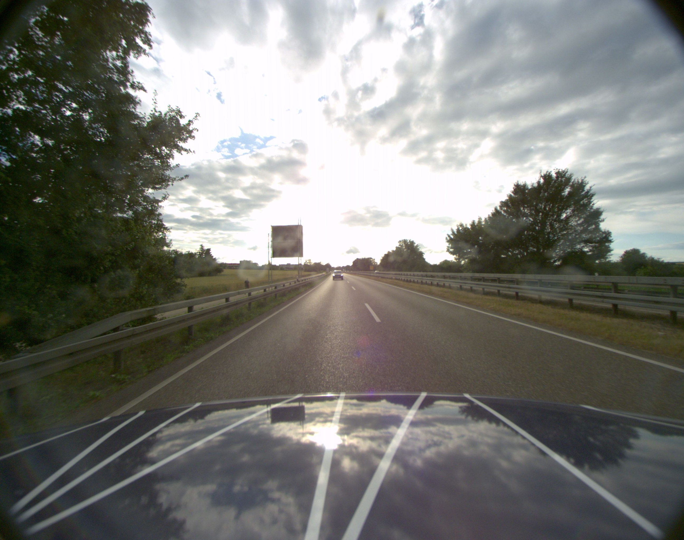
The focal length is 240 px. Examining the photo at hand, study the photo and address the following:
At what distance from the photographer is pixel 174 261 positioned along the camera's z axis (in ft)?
28.5

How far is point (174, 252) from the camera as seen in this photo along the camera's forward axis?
28.8ft

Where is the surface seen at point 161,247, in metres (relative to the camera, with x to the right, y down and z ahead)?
(-6.20, -0.87, 8.17)

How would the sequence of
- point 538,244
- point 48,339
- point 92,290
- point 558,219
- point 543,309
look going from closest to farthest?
point 48,339
point 92,290
point 543,309
point 558,219
point 538,244

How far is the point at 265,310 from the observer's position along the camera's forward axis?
1038 cm

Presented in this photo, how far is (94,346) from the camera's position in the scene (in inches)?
148

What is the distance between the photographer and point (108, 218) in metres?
6.31

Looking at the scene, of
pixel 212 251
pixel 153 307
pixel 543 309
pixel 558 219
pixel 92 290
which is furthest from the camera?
pixel 212 251

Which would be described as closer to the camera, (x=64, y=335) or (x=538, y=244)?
(x=64, y=335)

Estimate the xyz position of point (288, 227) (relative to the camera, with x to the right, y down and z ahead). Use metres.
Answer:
(-6.22, -5.12, 27.42)

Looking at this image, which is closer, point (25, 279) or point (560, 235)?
point (25, 279)

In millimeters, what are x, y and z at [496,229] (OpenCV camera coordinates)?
(18390, -5194, 28877)

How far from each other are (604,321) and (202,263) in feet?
231

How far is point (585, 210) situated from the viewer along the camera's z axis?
21697mm

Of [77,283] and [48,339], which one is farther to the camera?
[77,283]

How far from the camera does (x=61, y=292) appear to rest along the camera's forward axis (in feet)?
16.1

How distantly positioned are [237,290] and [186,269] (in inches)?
833

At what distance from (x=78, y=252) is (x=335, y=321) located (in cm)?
644

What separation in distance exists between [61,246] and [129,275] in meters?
1.99

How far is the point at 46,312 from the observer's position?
4.65 metres

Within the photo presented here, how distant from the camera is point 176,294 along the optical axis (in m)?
8.38

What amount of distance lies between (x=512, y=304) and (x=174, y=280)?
1306 cm

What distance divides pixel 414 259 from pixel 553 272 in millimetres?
41986
